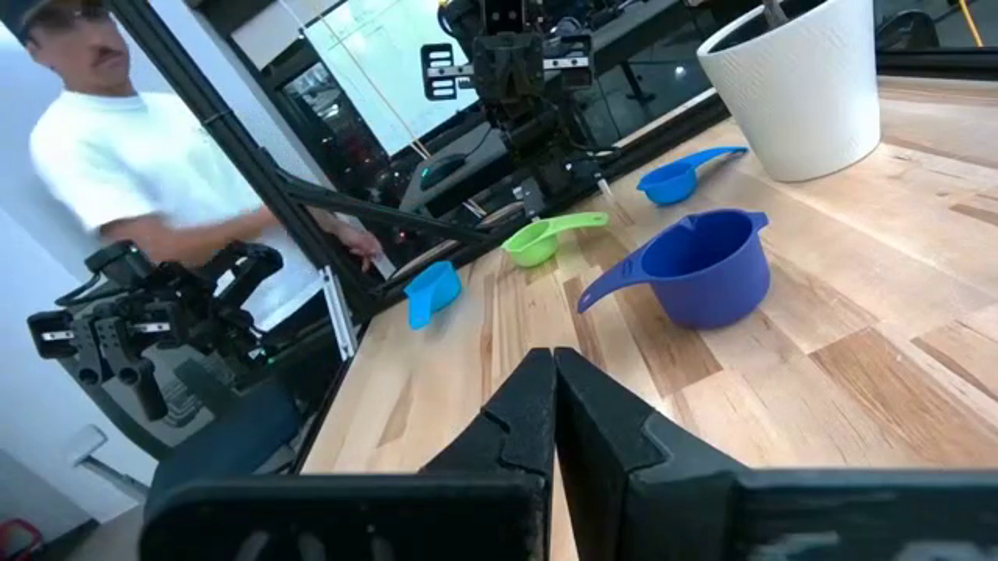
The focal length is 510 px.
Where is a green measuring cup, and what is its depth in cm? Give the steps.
Location: (532, 246)
Opposite edges: (512, 257), (587, 212)
Size in the image = sqrt((587 - 512)**2 + (257 - 212)**2) = 87 px
Real size ~ 10.4 cm
Distance = focal length * real size / size in the image = 510 * 10.4 / 87 = 61.0 cm
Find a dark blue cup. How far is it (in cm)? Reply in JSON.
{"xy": [725, 267], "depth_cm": 32.6}
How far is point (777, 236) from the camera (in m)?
0.41
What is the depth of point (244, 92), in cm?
329.8
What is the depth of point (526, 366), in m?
0.10
